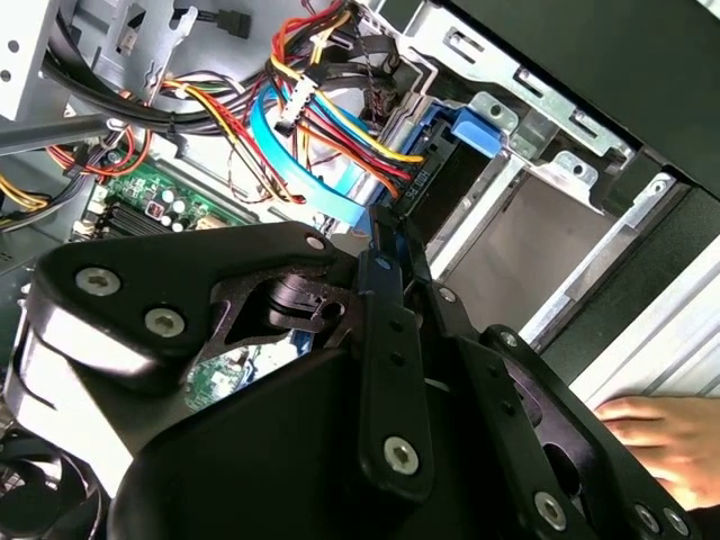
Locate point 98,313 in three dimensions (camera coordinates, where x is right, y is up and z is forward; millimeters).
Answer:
(-38, -7, 65)

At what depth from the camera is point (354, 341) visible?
0.09m

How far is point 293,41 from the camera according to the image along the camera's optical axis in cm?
16.0

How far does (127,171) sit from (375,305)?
249 mm

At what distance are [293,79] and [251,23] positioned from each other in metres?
0.17

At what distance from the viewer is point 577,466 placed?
92 millimetres

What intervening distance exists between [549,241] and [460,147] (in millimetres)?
93

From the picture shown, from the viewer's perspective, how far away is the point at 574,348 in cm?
16.2

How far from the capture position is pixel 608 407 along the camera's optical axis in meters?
0.37

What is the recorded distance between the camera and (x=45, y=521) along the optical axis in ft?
0.96

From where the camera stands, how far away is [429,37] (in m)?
0.13

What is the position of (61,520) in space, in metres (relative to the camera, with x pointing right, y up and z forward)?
(-0.203, -0.173, 0.301)

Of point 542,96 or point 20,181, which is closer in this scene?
point 542,96

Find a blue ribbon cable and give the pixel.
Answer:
[294,177]

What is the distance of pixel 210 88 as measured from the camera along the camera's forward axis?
275 millimetres

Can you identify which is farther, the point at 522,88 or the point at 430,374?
the point at 522,88

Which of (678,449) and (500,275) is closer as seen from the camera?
(500,275)

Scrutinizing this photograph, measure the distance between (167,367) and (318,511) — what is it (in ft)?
0.10
